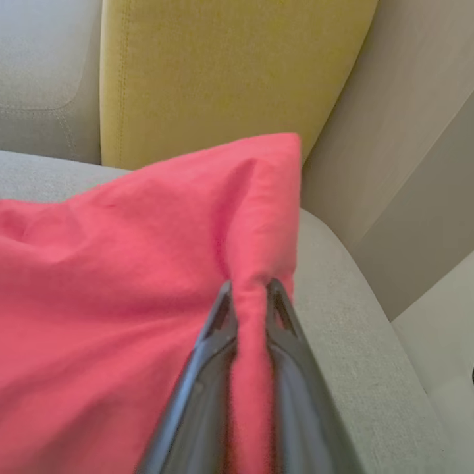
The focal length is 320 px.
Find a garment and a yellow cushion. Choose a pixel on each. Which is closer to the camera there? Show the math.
Garment: pixel (24, 307), depth ~ 11.3 cm
Yellow cushion: pixel (225, 70), depth ~ 38.1 cm
Comparison: 11.3 < 38.1
Closer: garment
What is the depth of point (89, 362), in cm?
9.9
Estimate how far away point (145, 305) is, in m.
0.105
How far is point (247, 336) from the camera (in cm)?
8.0
